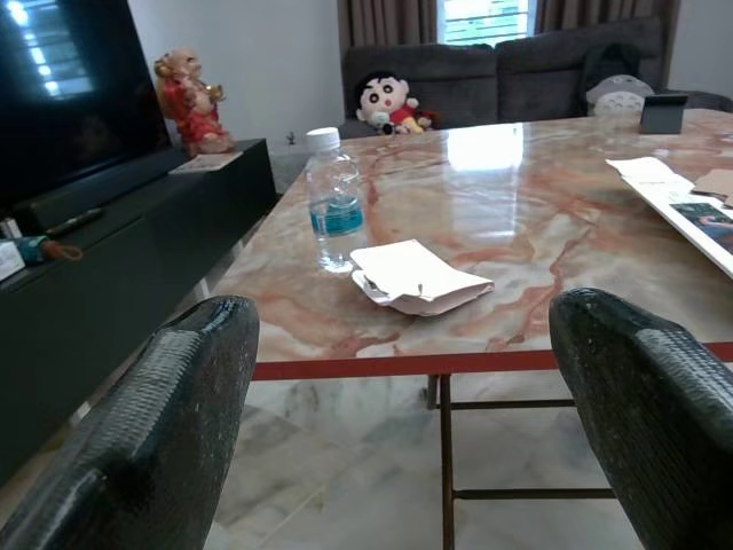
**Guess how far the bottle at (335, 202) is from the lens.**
0.42 meters

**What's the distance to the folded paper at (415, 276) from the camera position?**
0.37 meters

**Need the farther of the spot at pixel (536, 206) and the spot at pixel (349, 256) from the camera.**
The spot at pixel (536, 206)

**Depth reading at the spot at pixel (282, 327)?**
0.37 meters

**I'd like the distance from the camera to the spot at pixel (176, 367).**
0.07 meters

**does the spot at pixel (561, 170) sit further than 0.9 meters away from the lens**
No

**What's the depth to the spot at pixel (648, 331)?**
0.07 meters

